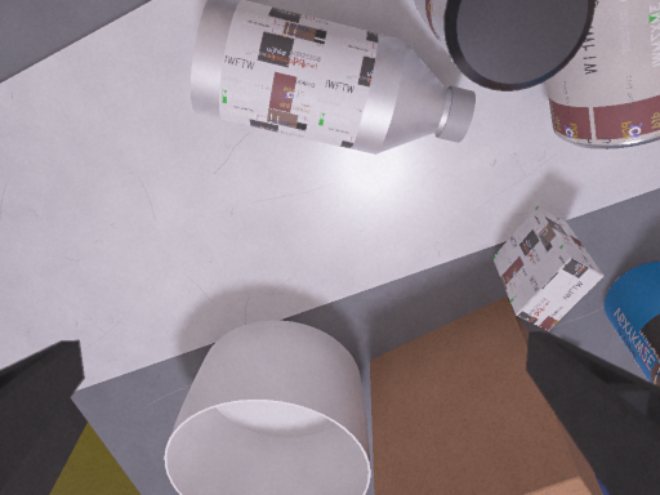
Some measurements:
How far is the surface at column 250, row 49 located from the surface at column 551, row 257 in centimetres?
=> 21.5 centimeters
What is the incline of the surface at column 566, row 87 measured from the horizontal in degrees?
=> 64°
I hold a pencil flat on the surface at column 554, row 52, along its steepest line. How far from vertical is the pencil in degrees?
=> 90°
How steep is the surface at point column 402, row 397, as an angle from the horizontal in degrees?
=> 90°
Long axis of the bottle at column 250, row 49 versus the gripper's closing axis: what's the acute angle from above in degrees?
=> 13°
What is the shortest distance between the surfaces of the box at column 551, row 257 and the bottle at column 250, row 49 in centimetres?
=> 8.8 centimeters
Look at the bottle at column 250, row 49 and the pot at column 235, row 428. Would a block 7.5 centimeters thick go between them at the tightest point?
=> Yes
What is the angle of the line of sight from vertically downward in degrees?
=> 31°
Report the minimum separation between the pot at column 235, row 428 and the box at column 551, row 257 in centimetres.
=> 13.5 centimeters
